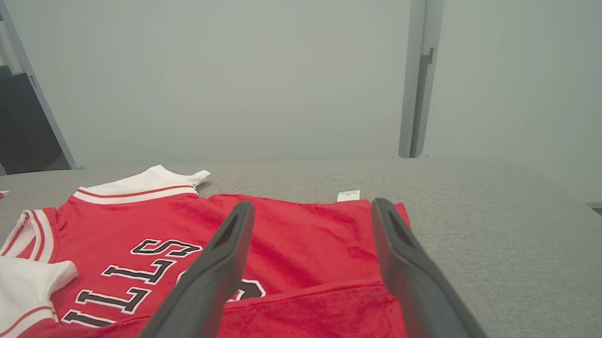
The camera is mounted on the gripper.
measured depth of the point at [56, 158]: 1699 mm
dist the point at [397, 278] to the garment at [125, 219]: 343 mm
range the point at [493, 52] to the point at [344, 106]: 348 mm
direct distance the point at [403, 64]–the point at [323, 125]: 236 mm
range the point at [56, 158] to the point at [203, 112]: 1477 mm
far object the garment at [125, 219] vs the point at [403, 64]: the point at [403, 64]
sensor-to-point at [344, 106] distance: 737 mm
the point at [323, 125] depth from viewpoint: 765 mm
